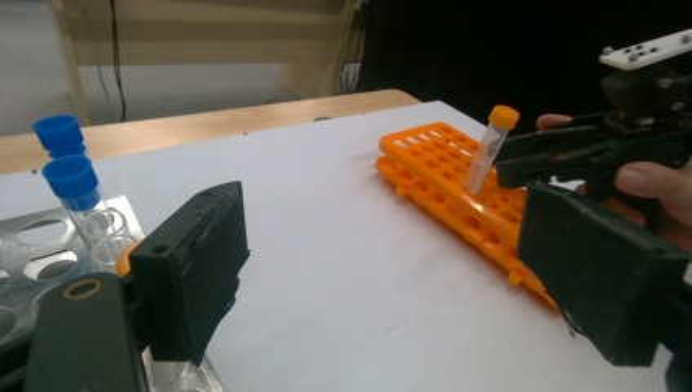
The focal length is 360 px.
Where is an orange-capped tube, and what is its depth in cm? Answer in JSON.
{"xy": [503, 118], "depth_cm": 28.2}
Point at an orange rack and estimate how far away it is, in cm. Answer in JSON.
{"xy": [423, 165], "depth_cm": 35.8}
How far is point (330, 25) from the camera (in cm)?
176.3
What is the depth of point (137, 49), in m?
1.337
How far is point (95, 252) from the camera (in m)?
0.165
